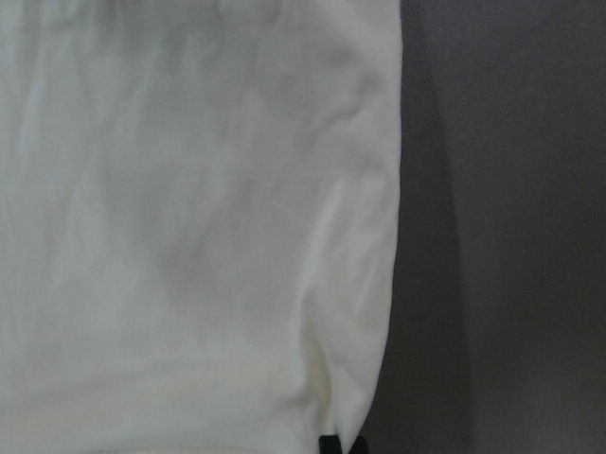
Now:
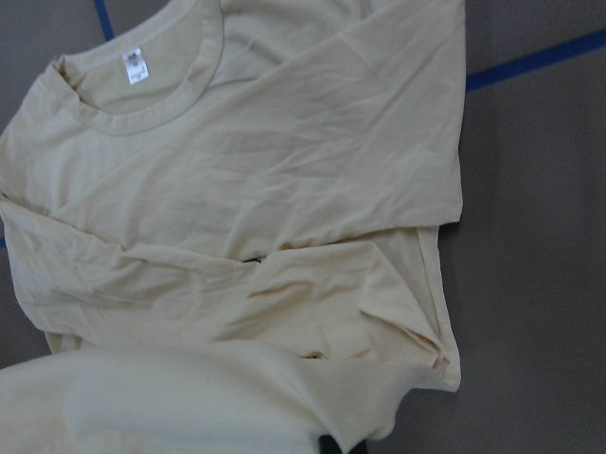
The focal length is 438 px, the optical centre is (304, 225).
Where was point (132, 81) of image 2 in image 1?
out of view
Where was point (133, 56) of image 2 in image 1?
out of view
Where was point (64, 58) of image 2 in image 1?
out of view
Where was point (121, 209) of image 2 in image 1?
out of view
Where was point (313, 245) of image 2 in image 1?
out of view
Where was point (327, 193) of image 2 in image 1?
out of view
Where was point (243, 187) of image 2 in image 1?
out of view
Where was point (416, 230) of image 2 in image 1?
out of view
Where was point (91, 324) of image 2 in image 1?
out of view
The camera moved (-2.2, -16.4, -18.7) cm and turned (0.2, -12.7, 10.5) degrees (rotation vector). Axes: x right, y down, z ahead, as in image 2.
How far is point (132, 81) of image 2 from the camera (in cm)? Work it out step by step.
Same point in image 1: out of view, so can't triangulate
Estimated depth ≈ 38.0 cm
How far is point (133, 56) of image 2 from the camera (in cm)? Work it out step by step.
Same point in image 1: out of view, so can't triangulate
Estimated depth ≈ 37.6 cm
